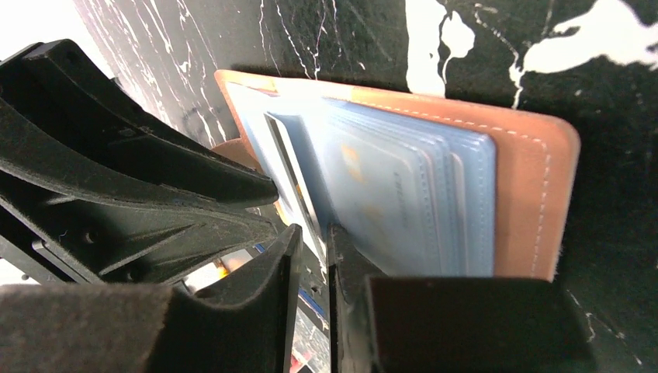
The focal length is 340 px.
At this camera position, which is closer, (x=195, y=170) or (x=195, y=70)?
(x=195, y=170)

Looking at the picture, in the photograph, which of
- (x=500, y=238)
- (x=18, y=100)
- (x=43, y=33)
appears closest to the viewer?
(x=500, y=238)

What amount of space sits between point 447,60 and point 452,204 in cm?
3.4

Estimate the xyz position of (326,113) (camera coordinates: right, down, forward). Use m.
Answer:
(-0.001, -0.025, 0.108)

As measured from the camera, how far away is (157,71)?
11.29 inches

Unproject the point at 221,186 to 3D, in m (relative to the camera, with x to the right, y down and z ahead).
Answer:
(-0.058, -0.002, 0.181)

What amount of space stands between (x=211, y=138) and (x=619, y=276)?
0.255 m

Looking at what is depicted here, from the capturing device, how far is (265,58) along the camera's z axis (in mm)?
133

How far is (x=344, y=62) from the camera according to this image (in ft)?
0.326

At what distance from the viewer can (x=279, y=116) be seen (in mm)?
125

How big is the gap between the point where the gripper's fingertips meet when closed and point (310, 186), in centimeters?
2.6

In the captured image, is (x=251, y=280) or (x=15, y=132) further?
(x=15, y=132)

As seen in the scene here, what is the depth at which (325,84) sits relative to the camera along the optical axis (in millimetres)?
108

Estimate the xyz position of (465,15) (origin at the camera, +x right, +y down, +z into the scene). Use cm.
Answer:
(2.6, -3.4, 6.5)

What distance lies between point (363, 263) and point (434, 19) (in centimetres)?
6.3

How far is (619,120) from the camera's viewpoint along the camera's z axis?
5.5 centimetres

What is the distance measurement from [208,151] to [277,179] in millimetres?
40

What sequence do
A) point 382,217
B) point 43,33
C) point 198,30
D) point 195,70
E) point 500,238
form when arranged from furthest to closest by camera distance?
point 43,33 > point 195,70 > point 198,30 > point 382,217 > point 500,238

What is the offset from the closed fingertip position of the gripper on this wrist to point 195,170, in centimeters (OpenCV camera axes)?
(-6.2, -2.8, 2.4)

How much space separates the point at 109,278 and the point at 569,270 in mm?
174

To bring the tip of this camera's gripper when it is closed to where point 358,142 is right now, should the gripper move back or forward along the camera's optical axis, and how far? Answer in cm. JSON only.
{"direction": "back", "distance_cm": 4.8}

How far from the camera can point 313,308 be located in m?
0.305

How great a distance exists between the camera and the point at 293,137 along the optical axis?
0.123m

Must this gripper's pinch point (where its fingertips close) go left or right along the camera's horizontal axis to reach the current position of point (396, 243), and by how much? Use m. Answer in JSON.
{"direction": "right", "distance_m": 0.030}

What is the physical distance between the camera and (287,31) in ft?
0.370

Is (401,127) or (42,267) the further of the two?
(42,267)
